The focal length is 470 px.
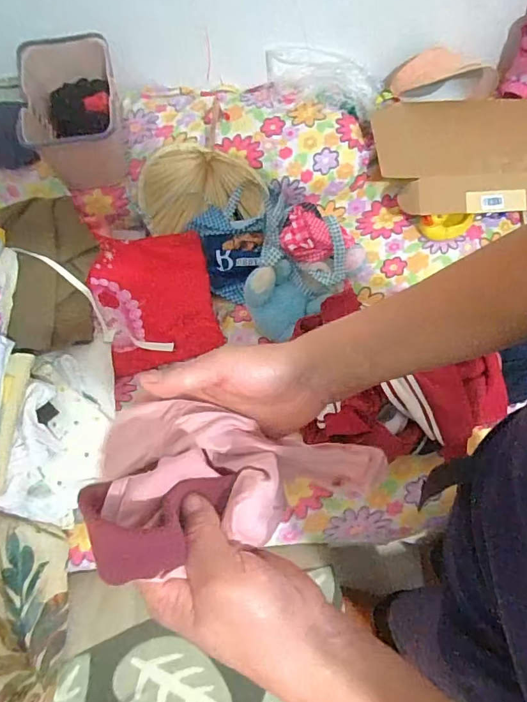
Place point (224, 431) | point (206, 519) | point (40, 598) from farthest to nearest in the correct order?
point (40, 598) > point (224, 431) > point (206, 519)

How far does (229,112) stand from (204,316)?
1.688 feet

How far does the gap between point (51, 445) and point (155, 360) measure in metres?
0.265

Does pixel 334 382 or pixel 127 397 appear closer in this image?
pixel 334 382

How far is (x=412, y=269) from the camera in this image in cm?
107.8

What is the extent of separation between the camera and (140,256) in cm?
110.8

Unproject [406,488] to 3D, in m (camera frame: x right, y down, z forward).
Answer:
(0.271, 0.259, 0.863)

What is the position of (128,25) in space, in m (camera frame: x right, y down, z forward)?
(-0.321, -0.783, 1.157)

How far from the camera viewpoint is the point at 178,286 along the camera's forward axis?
1.085 m

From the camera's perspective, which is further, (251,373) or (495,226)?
(495,226)

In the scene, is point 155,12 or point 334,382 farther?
point 155,12

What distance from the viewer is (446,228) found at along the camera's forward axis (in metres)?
1.068

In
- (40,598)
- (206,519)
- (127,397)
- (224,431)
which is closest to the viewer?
(206,519)

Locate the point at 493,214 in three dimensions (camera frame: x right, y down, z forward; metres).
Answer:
(0.546, -0.322, 1.075)

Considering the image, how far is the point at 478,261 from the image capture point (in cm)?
31.9

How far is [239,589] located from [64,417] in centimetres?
75.9

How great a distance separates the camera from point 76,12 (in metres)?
1.107

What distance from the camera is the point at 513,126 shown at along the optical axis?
114.0cm

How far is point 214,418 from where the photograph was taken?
322 mm

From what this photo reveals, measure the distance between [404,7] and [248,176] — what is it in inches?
25.20

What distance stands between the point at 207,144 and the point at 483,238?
27.21 inches

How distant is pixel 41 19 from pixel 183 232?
1.879ft

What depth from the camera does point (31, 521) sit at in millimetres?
863
